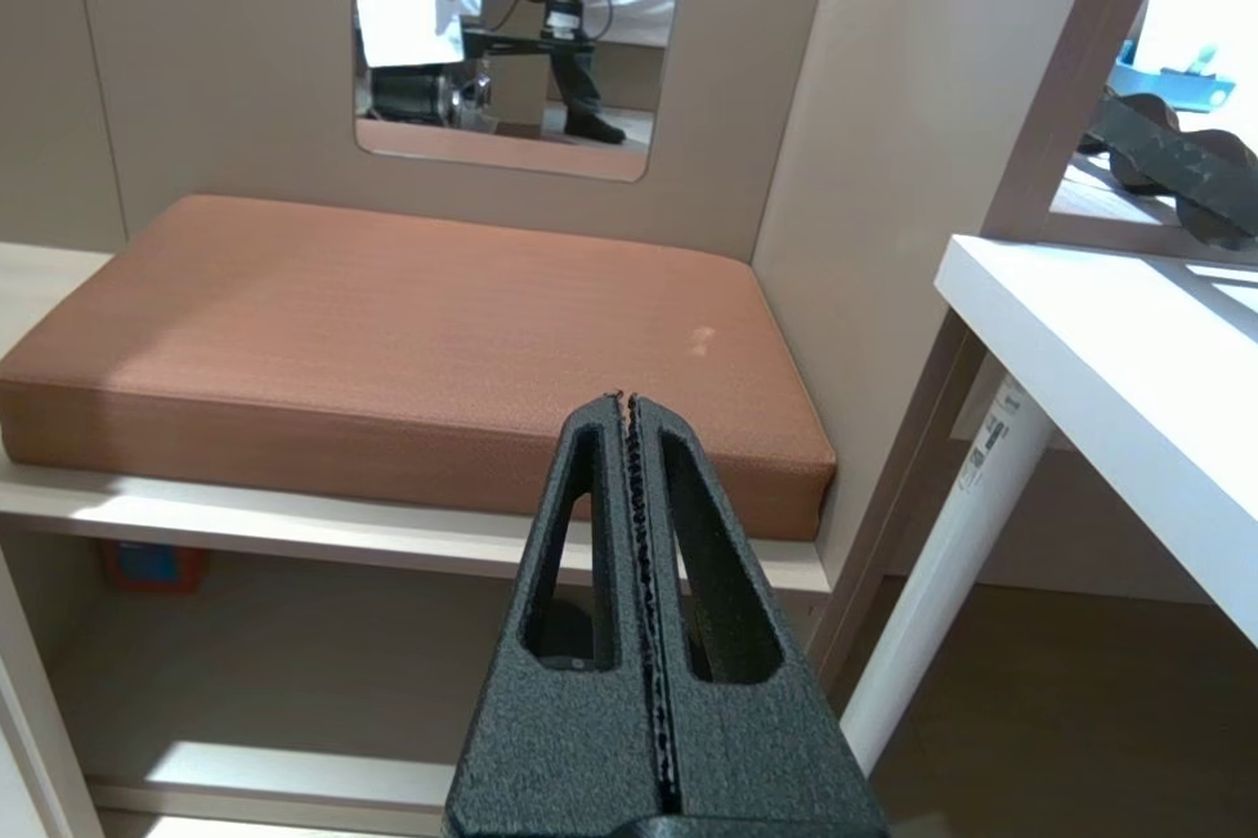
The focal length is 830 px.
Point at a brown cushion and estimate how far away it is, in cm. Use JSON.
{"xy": [411, 323], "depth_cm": 76.5}
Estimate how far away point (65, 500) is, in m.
0.66
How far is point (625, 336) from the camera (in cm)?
79.6
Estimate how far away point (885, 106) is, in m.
0.66
